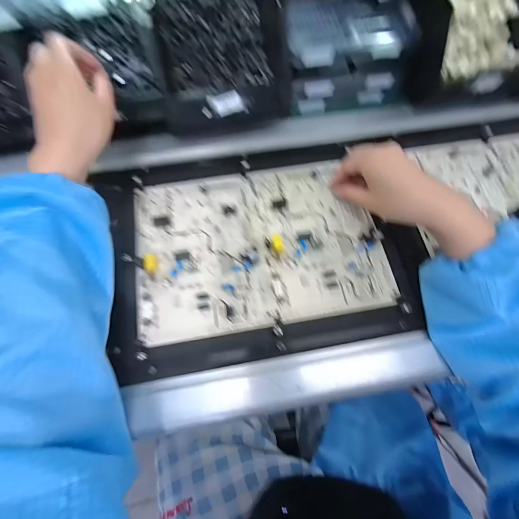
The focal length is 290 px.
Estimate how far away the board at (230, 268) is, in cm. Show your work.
Opposite edges: (116, 284), (424, 245)
True size ≈ 36.8 cm
Apparent size = √((424 − 116)² + (284 − 245)²) = 310 px
Depth = focal length × true size / apparent size = 290 × 36.8 / 310 = 34.4 cm
